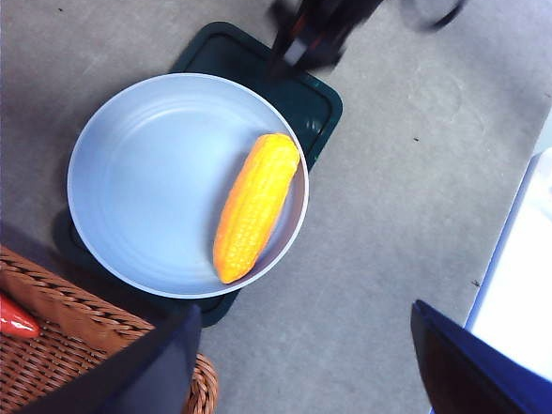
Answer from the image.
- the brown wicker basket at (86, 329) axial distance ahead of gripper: 16.8 centimeters
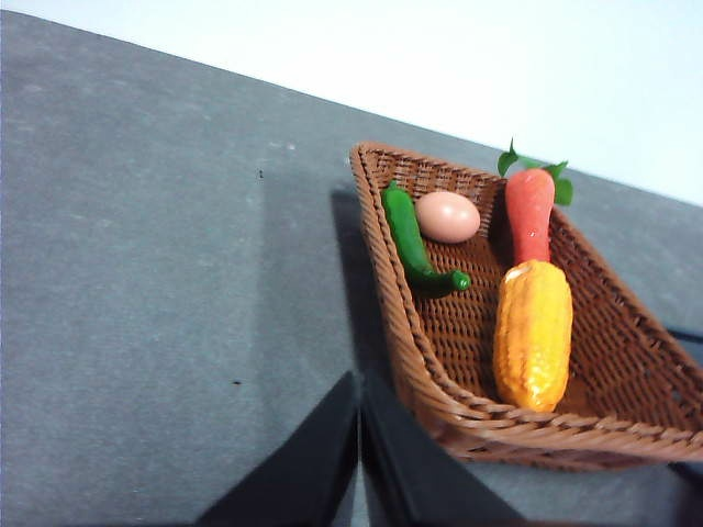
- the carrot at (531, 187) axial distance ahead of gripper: 32.4 centimeters
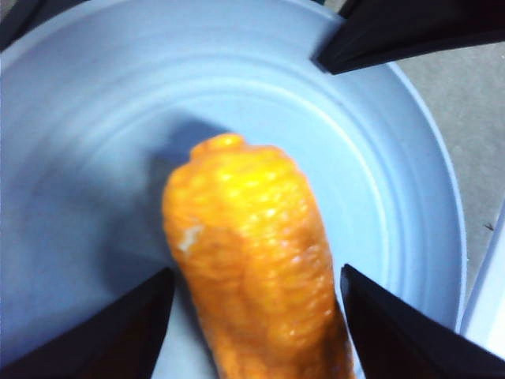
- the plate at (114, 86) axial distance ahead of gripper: 2.2 centimeters
